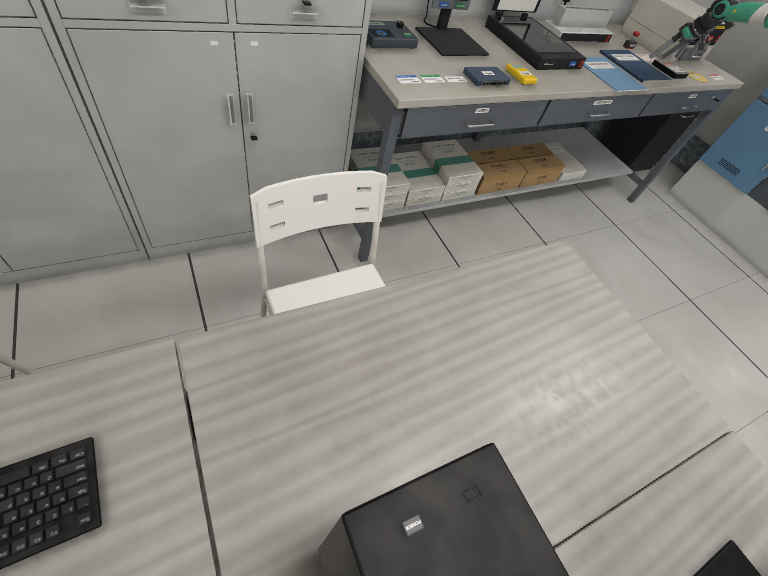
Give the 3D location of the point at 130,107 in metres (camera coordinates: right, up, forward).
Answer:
(-0.800, 0.569, 1.257)

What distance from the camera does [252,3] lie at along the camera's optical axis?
1.176m

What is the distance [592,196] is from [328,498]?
2760 millimetres

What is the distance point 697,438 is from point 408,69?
1.409m

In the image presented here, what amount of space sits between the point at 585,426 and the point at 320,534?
0.572 metres

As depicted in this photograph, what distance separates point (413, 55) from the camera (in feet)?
5.066

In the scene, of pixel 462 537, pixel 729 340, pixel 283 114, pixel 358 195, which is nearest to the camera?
pixel 462 537

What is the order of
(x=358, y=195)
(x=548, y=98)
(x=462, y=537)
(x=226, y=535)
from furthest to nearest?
(x=548, y=98)
(x=358, y=195)
(x=226, y=535)
(x=462, y=537)

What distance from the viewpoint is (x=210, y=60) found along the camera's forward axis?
49.09 inches

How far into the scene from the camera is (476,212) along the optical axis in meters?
2.398

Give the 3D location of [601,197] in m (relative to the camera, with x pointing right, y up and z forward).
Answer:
(1.505, 0.626, 2.758)

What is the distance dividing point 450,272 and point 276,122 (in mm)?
946

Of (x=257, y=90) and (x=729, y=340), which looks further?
(x=729, y=340)

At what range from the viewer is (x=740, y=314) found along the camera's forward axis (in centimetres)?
229.6

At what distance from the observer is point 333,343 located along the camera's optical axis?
0.843 m

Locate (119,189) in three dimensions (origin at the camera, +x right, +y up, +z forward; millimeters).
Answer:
(-964, 359, 1453)

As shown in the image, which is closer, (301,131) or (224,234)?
(301,131)

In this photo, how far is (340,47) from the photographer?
1382 mm

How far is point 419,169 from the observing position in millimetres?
2084

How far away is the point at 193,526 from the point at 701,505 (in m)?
0.933

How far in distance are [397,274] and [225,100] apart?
3.422 feet

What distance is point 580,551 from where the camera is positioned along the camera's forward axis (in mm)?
692

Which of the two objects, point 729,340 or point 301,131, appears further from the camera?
point 729,340
